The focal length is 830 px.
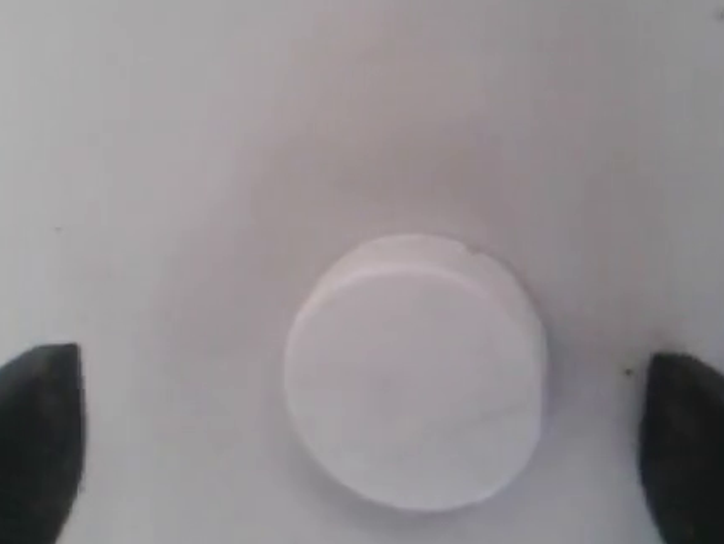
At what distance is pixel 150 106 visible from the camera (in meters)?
0.127

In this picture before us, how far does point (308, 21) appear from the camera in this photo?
0.117 m

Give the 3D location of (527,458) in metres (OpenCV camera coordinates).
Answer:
(0.024, 0.026, 0.121)

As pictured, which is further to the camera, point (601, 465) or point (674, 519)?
point (601, 465)

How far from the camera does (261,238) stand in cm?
13.1

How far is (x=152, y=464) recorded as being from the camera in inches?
5.92

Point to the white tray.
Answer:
(371, 26)

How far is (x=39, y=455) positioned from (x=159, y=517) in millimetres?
55

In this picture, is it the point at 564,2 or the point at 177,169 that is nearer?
the point at 564,2

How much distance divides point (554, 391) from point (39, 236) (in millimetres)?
87

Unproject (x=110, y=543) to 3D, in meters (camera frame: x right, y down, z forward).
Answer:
(-0.046, 0.049, 0.158)

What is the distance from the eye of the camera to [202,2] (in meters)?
0.120

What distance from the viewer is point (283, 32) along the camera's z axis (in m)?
0.119

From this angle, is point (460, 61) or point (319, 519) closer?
point (460, 61)

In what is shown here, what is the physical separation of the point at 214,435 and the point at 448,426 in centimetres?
4.3

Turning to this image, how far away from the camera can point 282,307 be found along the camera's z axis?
0.441 feet

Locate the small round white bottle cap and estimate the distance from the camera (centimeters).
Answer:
(416, 371), 12.4 centimeters

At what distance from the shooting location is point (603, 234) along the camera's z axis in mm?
119
